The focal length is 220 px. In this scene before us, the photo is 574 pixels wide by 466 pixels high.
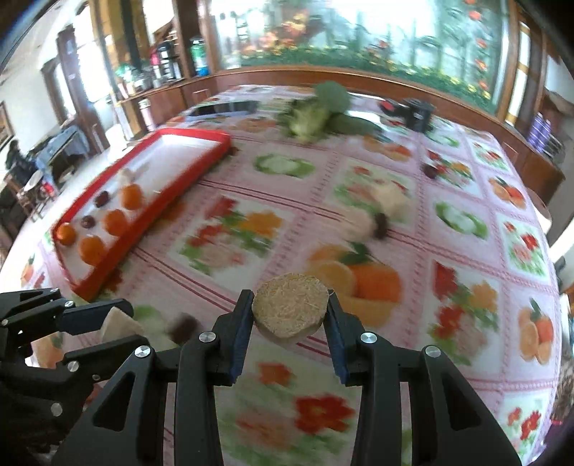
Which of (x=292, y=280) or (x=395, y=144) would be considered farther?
(x=395, y=144)

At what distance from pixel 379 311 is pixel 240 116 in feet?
1.432

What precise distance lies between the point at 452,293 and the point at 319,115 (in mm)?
300

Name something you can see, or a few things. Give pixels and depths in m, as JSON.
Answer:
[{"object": "leafy green vegetable", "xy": [316, 111], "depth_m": 0.309}]

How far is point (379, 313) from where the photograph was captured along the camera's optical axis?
15.4cm

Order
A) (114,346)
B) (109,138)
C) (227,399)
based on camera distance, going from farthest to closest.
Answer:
(109,138), (227,399), (114,346)

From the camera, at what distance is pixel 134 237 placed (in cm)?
20.0

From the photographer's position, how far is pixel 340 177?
25.4 cm

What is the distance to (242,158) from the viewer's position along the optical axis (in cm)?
29.3

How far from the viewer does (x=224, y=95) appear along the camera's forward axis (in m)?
0.528

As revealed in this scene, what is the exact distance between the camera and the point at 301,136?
290mm

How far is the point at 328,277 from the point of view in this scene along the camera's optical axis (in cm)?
17.7

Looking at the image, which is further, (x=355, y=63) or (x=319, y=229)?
(x=355, y=63)

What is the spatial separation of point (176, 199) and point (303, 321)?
232mm

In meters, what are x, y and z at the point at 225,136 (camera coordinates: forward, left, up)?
(0.290, 0.088, 0.150)

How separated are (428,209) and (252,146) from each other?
0.261 meters

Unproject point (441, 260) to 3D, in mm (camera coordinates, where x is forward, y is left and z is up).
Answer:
(175, -152, -21)

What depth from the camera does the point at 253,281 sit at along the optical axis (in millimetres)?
179
